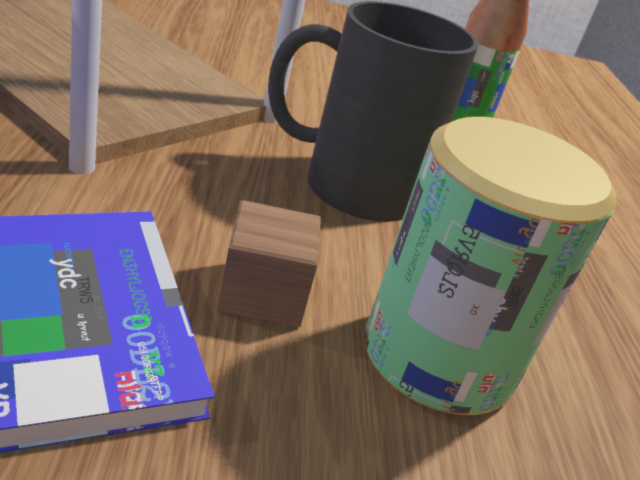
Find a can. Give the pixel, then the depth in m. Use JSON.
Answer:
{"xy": [483, 261], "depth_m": 0.255}

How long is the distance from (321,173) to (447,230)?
6.75 inches

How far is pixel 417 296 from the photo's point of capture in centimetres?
27.8

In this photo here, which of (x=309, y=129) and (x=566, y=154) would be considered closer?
(x=566, y=154)

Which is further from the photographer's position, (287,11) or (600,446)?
(287,11)

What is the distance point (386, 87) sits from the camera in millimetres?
372

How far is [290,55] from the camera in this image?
40.7 cm

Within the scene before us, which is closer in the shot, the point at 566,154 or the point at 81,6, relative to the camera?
the point at 566,154

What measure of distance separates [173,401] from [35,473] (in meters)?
0.051

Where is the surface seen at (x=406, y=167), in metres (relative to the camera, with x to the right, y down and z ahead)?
(0.050, -0.042, 0.400)

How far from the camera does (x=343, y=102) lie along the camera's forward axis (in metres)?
0.391

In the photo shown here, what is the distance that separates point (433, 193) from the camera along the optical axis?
26.2cm

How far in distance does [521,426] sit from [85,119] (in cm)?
26.7

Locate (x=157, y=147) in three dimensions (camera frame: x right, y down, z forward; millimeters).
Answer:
(-101, -57, 432)

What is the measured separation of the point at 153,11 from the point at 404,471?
0.495 m

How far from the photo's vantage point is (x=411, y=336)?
0.287 metres

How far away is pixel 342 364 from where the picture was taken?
31.3 centimetres

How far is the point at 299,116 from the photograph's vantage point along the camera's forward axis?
51.4 centimetres
